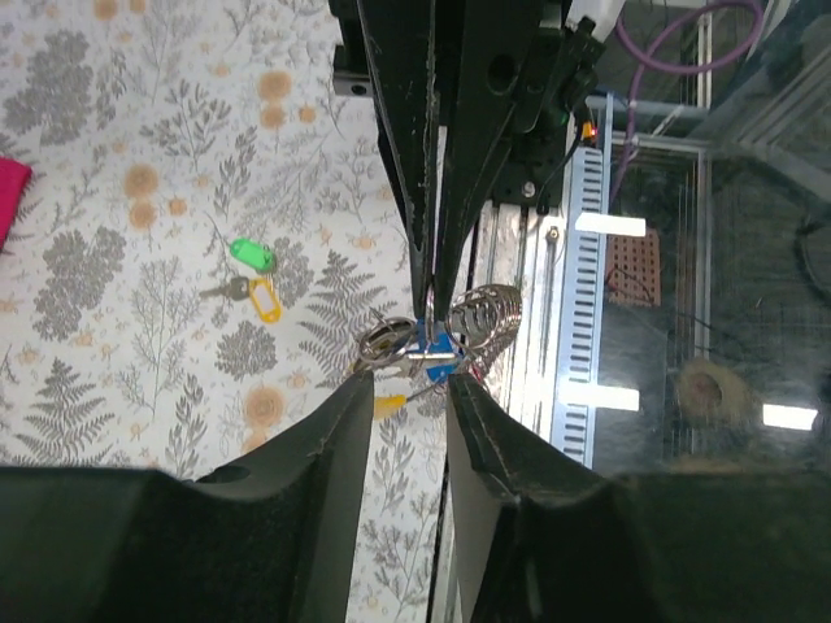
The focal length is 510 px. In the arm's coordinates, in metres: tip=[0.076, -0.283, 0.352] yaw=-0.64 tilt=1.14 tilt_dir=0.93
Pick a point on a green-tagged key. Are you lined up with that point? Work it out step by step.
Green-tagged key: pixel (252, 253)
Where the gripper would land if it went straight down: (417, 432)
Error right in the image: about -0.169 m
Error up in the image: about 0.180 m
Image right, in the arm's axes = (cos(yaw), sin(yaw)) = (cos(-0.64), sin(-0.64)) = (0.802, -0.597)
Image up, in the arm's axes = (-sin(yaw), cos(yaw)) = (0.597, 0.802)
Move = error right * image right + error up * image up = -0.169 * (0.802, -0.597) + 0.180 * (0.597, 0.802) = (-0.028, 0.245) m
New position = tip + move = (0.076, -0.283) + (-0.028, 0.245) = (0.048, -0.038) m
Distance to move = sqrt((-0.028)^2 + 0.245^2) = 0.247 m
Lined up (within 0.02 m)? 0.247 >= 0.02, so no
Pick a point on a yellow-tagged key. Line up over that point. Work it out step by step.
Yellow-tagged key: pixel (261, 291)
Where the gripper would land if it went straight down: (417, 432)
Error right in the image: about -0.159 m
Error up in the image: about 0.141 m
Image right, in the arm's axes = (cos(yaw), sin(yaw)) = (cos(-0.64), sin(-0.64)) = (0.802, -0.597)
Image up, in the arm's axes = (-sin(yaw), cos(yaw)) = (0.597, 0.802)
Move = error right * image right + error up * image up = -0.159 * (0.802, -0.597) + 0.141 * (0.597, 0.802) = (-0.043, 0.208) m
New position = tip + move = (0.076, -0.283) + (-0.043, 0.208) = (0.033, -0.075) m
Distance to move = sqrt((-0.043)^2 + 0.208^2) = 0.212 m
Lined up to begin with (within 0.02 m)? 0.212 >= 0.02, so no
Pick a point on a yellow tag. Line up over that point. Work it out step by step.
Yellow tag: pixel (387, 405)
Where the gripper would land if it went straight down: (417, 432)
Error right in the image: about -0.029 m
Error up in the image: about 0.026 m
Image right, in the arm's axes = (cos(yaw), sin(yaw)) = (cos(-0.64), sin(-0.64)) = (0.802, -0.597)
Image up, in the arm's axes = (-sin(yaw), cos(yaw)) = (0.597, 0.802)
Move = error right * image right + error up * image up = -0.029 * (0.802, -0.597) + 0.026 * (0.597, 0.802) = (-0.008, 0.038) m
New position = tip + move = (0.076, -0.283) + (-0.008, 0.038) = (0.068, -0.245) m
Distance to move = sqrt((-0.008)^2 + 0.038^2) = 0.039 m
Lined up to begin with (within 0.02 m)? 0.039 >= 0.02, so no
